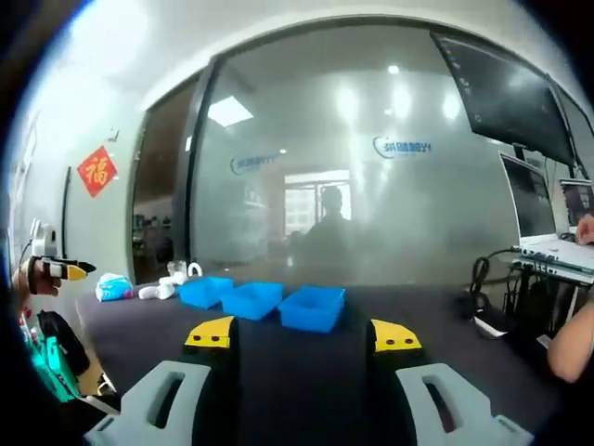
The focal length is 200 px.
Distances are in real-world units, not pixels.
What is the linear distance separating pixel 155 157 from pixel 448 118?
1.88 metres

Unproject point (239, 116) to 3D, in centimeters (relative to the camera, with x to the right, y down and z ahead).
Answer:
(-34.6, -58.2, 85.2)

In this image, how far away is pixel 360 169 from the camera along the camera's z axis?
69.9 cm

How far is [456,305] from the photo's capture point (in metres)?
0.38

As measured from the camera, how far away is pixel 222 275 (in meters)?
0.88

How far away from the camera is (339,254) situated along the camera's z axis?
2.384 ft

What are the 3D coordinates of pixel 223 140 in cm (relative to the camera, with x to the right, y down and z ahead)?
(-43.3, -45.9, 87.7)

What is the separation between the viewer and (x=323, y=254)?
74.3 cm

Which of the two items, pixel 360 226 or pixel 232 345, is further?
pixel 360 226

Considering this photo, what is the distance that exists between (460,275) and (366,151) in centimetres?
62.1

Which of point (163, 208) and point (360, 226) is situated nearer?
point (360, 226)

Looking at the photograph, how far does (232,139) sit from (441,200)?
0.97m

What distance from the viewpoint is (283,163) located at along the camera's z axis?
784mm

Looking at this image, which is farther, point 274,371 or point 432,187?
point 432,187

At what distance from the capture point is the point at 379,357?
0.07 metres

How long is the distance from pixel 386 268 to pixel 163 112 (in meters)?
1.96

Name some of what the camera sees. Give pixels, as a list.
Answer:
- green basket [46,362]
- laptop [548,223]

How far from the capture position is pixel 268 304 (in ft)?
1.50
